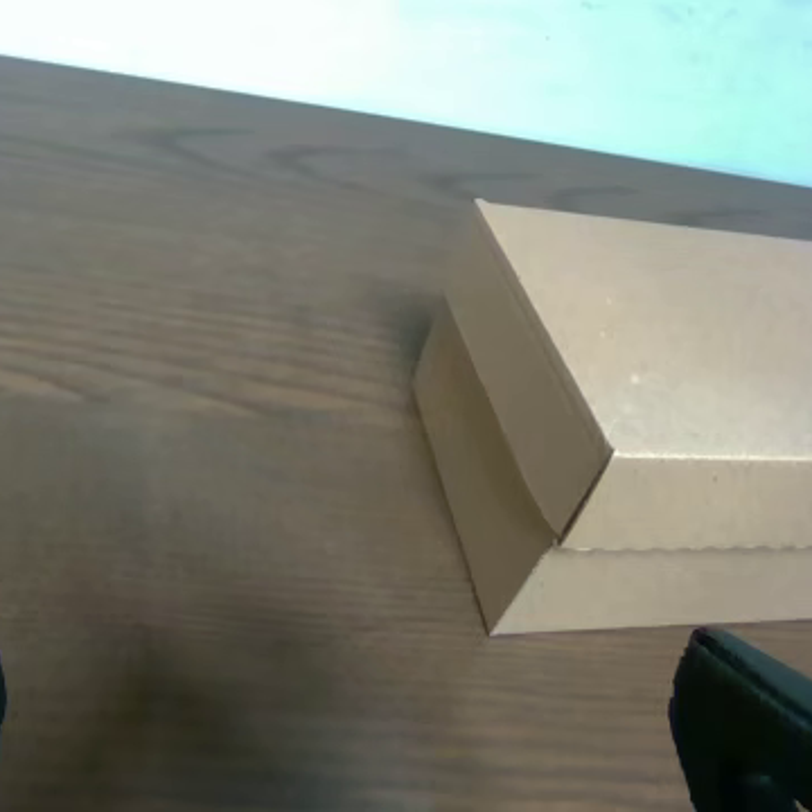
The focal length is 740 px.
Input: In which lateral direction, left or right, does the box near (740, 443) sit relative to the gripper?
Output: Right.
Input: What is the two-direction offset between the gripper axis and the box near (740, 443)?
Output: 11.6 centimetres right, 2.7 centimetres down.
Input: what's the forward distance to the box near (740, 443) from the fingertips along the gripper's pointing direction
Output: Approximately 11.0 centimetres.
